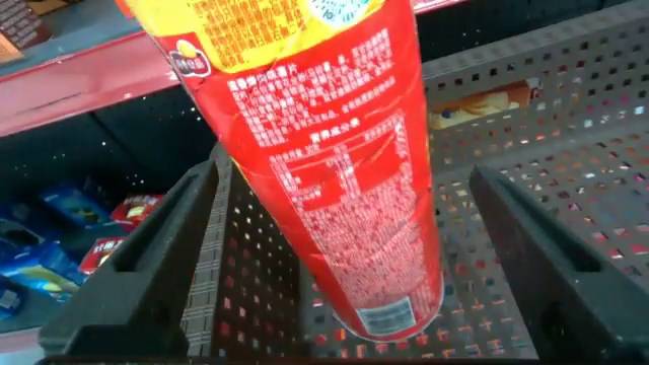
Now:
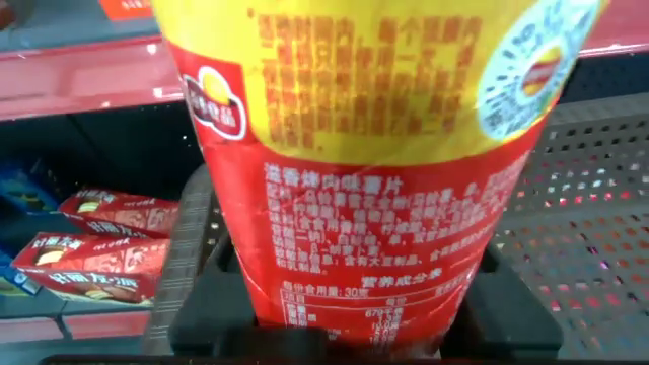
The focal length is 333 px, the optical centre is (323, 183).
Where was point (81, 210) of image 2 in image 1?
[130, 215]
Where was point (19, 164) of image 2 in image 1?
[73, 183]
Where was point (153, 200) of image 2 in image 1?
hidden
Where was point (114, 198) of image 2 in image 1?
[156, 200]
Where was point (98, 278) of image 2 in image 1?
hidden
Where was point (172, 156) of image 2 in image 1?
[203, 156]
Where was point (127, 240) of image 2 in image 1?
hidden
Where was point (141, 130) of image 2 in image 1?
[172, 135]
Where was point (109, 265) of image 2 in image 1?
hidden
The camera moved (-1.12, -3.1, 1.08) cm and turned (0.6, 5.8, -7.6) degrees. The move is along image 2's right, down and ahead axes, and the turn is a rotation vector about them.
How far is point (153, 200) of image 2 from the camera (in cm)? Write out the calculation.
Same point in image 1: hidden, so can't triangulate
Depth by eye: about 52.8 cm
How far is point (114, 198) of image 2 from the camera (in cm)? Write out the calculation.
Same point in image 1: (156, 200)
Lens distortion: small
Corrected for the turn = (156, 200) rotated by (-0.6, -5.8, 7.6) degrees = (110, 179)
Shift in y = 179 - 198 = -19 px
Pixels from centre = 179 - 183 = -4 px
Depth = (focal length * move down - pixels from centre * move ahead) / shift = (333 * (-3.1) - (-4) * 1.08) / (-19) = (-1032.3 - (-4.32)) / (-19) = -1027.98 / (-19) = 54.1 cm
